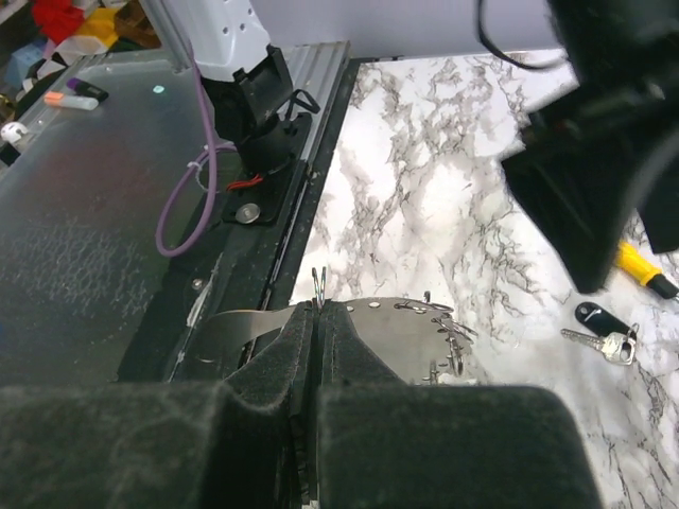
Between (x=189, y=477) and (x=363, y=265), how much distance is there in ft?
1.293

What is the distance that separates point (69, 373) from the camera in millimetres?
414

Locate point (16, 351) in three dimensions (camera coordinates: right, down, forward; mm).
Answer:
(-353, 102, 444)

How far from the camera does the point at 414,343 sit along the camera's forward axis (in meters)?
0.166

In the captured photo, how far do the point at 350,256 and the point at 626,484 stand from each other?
286mm

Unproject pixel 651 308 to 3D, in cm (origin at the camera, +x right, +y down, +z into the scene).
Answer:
(25.7, 4.2, 34.2)

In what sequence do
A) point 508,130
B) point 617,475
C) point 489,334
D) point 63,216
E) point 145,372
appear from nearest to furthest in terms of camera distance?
point 617,475 → point 489,334 → point 145,372 → point 508,130 → point 63,216

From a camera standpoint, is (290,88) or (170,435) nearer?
(170,435)

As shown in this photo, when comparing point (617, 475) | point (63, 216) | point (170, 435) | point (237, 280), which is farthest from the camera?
point (63, 216)

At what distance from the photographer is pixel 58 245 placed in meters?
0.531

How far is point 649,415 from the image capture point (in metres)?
0.298

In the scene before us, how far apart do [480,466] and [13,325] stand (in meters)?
0.586

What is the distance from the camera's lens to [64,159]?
64.8 cm

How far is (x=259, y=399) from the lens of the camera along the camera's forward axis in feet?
0.219

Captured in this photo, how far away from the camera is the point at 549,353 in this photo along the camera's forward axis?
33.7cm

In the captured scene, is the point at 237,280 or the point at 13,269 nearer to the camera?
the point at 237,280

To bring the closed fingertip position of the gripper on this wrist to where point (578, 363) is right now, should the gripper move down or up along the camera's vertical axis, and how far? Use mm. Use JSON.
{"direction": "down", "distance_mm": 65}

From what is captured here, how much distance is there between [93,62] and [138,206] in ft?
1.631

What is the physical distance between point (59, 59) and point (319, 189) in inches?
88.14

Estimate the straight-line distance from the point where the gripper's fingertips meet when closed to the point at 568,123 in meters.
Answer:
0.133

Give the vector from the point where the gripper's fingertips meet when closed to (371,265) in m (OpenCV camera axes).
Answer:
(0.035, -0.011, 0.272)

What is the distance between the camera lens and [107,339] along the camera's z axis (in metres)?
0.428

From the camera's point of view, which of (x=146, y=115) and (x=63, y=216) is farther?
(x=146, y=115)

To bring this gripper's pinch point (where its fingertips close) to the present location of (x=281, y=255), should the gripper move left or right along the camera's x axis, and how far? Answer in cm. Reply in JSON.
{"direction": "left", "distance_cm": 6.1}

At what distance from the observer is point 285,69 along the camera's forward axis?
43.7 centimetres

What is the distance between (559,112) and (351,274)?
0.258 meters

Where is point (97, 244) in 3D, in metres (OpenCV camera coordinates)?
(-0.308, -0.016, 0.518)
